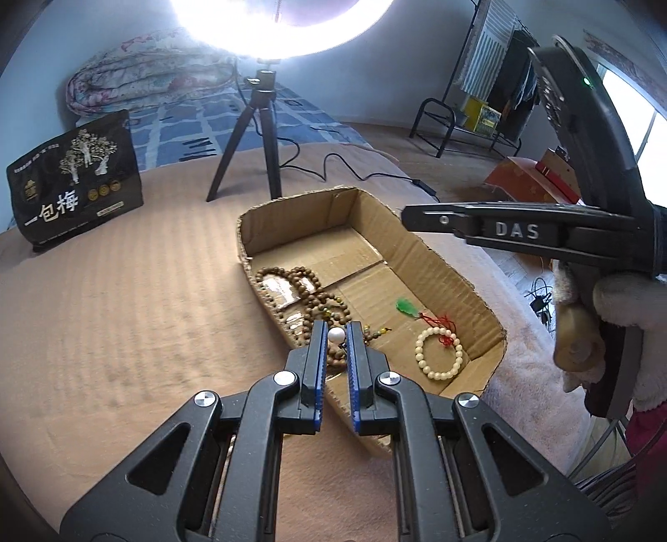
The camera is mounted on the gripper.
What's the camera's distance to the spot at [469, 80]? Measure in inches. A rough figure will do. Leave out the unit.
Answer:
51
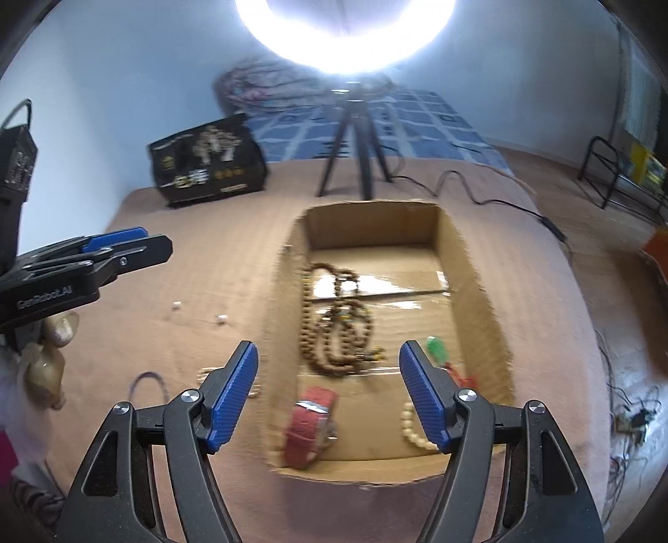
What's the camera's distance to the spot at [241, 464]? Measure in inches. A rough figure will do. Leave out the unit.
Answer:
7
